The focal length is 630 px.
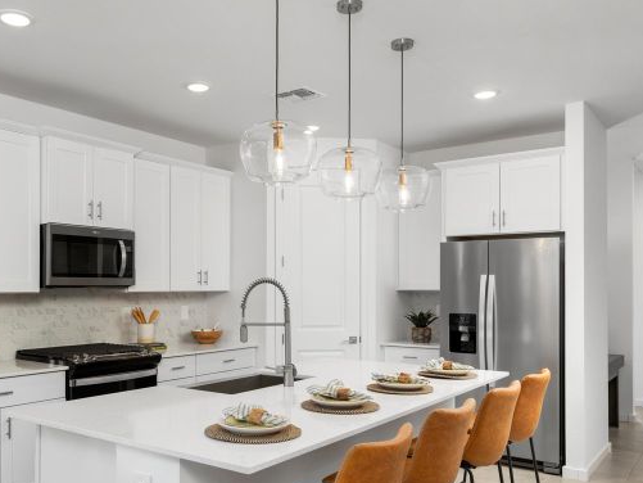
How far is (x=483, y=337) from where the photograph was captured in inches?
195

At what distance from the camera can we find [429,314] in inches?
228

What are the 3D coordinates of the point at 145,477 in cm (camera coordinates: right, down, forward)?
(-56, 76, 192)

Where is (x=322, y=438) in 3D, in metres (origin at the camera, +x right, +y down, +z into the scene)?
(0.00, 0.64, 2.01)

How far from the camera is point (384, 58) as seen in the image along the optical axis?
367 centimetres

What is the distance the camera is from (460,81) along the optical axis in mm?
4116

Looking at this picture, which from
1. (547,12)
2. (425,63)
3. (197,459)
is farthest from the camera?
(425,63)

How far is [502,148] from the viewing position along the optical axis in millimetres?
5759

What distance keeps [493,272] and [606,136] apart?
1621 millimetres

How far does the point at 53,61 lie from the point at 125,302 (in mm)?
2037

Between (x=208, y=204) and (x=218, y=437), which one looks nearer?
(x=218, y=437)

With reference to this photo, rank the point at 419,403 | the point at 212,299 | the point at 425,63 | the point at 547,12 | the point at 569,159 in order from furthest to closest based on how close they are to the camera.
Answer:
the point at 212,299
the point at 569,159
the point at 425,63
the point at 547,12
the point at 419,403

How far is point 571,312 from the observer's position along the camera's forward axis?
4.70 m

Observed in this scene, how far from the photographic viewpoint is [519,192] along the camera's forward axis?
16.7ft

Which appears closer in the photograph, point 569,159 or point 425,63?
point 425,63

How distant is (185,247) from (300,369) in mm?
1965

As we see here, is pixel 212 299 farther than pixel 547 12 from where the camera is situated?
Yes

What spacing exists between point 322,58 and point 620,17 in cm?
146

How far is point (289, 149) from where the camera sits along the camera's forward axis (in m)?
2.58

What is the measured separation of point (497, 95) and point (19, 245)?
3.30m

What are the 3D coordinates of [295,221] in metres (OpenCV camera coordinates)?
(-0.23, -0.17, 5.46)

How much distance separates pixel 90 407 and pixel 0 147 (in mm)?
2118

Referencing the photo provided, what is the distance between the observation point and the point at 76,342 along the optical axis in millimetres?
4400
